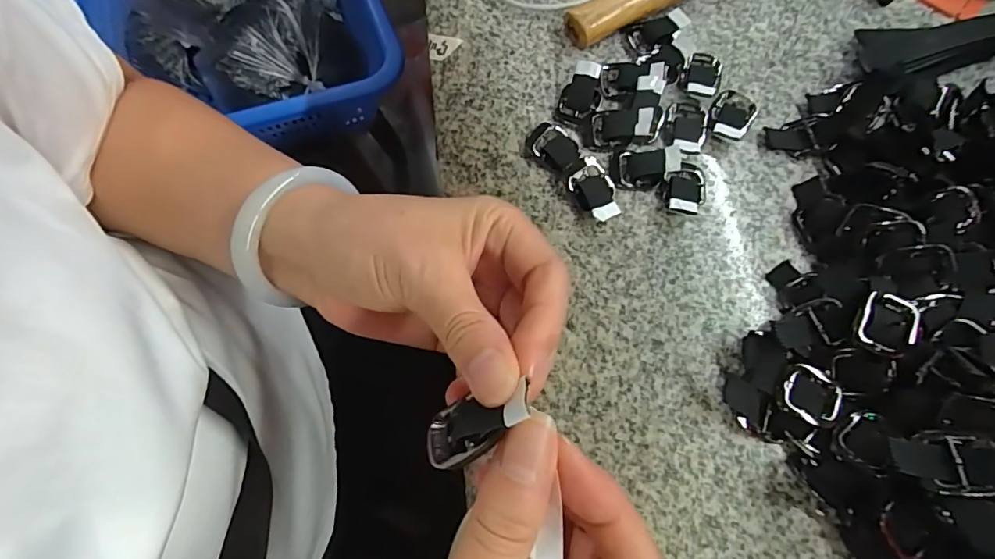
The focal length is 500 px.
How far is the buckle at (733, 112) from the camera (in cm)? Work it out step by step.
Endpoints: (742, 94), (719, 138)
Actual span ≈ 3.0 cm
Span in pixels = √((742 − 719)² + (138 − 94)²) = 50 px
Distance from the camera = focal length × actual span / span in pixels = 500 × 3.0 / 50 = 30.0 cm
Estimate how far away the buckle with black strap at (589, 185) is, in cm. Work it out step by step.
Endpoints: (580, 158), (618, 215)
Actual span ≈ 3.9 cm
Span in pixels = √((618 − 580)² + (215 − 158)²) = 69 px
Distance from the camera = focal length × actual span / span in pixels = 500 × 3.9 / 69 = 28.3 cm
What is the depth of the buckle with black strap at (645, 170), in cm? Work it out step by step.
Endpoints: (609, 171), (681, 164)
Actual span ≈ 4.2 cm
Span in pixels = √((681 − 609)² + (171 − 164)²) = 72 px
Distance from the camera = focal length × actual span / span in pixels = 500 × 4.2 / 72 = 29.2 cm
